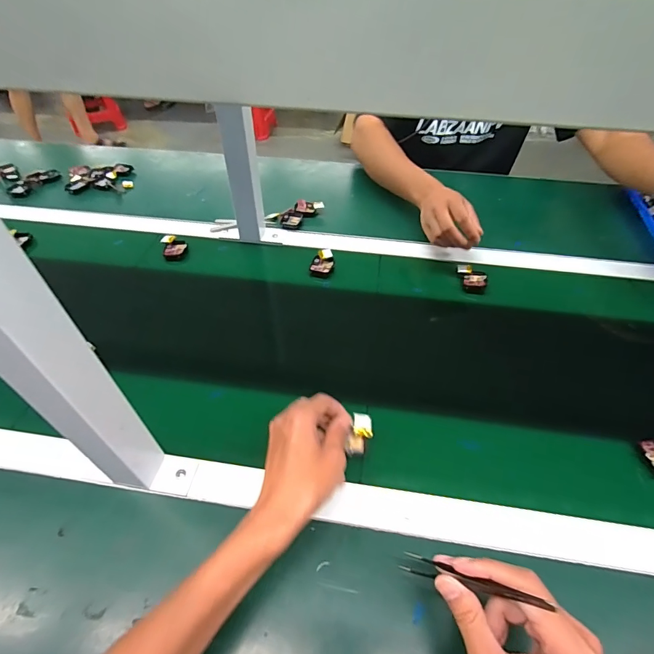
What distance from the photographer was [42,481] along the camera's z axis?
405mm

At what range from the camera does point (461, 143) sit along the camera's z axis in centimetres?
91.5

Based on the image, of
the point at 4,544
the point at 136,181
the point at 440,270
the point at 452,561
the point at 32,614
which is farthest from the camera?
the point at 136,181

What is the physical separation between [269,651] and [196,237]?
0.593 m

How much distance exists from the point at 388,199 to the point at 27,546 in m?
0.848

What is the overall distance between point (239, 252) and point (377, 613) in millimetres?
580

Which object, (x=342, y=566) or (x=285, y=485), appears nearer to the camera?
(x=285, y=485)

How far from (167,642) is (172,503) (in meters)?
0.159

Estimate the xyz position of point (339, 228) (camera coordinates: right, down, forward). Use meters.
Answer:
(0.026, -0.213, 0.839)

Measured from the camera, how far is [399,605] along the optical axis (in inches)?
13.51

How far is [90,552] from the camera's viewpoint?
0.363 metres

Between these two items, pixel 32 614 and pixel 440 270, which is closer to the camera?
pixel 32 614

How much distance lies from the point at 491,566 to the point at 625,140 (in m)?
0.811

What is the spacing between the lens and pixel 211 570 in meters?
0.275

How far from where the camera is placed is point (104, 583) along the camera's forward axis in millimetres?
347

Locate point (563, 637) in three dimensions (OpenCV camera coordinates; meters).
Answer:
(0.150, 0.197, 0.246)

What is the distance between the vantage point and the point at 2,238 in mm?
216

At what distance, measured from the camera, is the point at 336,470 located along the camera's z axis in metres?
0.348

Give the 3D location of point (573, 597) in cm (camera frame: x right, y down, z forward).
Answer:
(21.8, 23.8, 34.3)

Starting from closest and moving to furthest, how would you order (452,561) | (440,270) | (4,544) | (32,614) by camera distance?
1. (452,561)
2. (32,614)
3. (4,544)
4. (440,270)

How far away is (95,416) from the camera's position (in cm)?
31.4

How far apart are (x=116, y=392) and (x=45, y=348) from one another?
82mm
